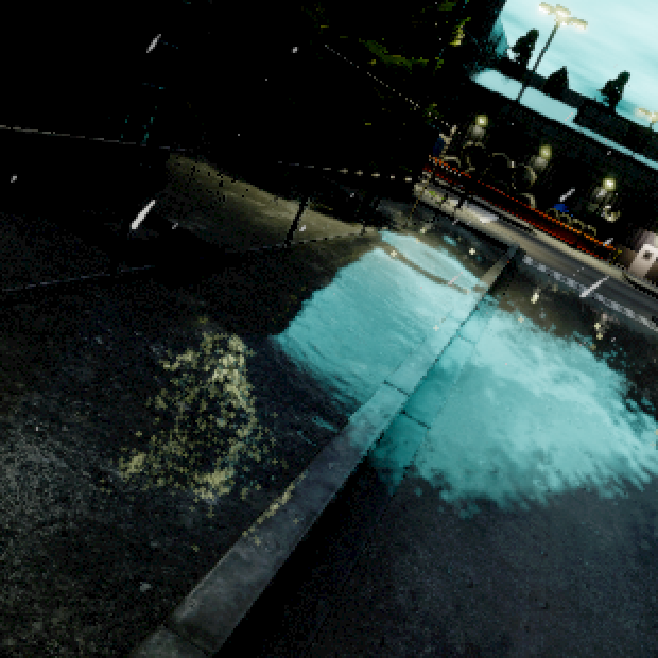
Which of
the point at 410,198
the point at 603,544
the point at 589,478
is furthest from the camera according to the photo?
the point at 410,198

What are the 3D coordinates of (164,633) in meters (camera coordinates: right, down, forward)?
(-0.82, 1.52, 3.15)

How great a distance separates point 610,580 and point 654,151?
6343cm

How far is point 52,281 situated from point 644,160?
6287cm

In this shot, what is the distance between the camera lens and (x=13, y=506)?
391 centimetres

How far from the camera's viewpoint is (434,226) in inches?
1033

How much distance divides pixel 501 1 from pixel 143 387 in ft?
84.7

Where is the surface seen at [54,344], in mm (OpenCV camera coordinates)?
(-2381, 160, 5771)

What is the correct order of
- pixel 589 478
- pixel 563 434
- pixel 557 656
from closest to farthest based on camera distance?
pixel 557 656 → pixel 589 478 → pixel 563 434

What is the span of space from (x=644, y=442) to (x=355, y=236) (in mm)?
7984

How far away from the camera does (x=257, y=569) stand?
391 centimetres

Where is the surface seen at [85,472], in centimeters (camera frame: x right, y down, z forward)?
(-171, 101, 457)

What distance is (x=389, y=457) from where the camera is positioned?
21.9ft

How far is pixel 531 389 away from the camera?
1181 centimetres

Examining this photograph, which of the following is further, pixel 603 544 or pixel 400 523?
pixel 603 544

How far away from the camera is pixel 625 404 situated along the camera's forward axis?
14043 millimetres

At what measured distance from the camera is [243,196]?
14.0 meters

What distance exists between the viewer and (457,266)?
2074 cm

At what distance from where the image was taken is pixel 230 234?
1162cm

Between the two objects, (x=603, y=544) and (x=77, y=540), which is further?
(x=603, y=544)

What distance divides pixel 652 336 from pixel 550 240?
2636 centimetres

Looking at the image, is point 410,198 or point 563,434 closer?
point 563,434

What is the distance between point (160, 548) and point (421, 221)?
22.3m
